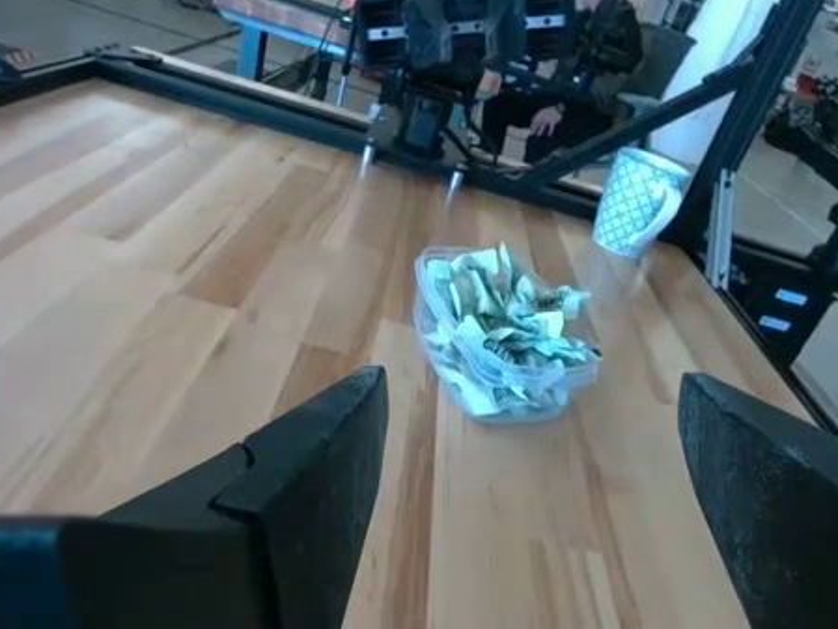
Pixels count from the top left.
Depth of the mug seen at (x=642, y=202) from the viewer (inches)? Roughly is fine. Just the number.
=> 25
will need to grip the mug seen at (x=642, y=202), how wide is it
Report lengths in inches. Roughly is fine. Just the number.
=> 3
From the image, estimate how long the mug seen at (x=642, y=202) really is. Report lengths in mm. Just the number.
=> 113
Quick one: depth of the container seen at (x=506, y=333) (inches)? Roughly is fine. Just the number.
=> 14
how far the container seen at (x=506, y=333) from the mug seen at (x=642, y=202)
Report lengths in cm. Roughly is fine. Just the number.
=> 35
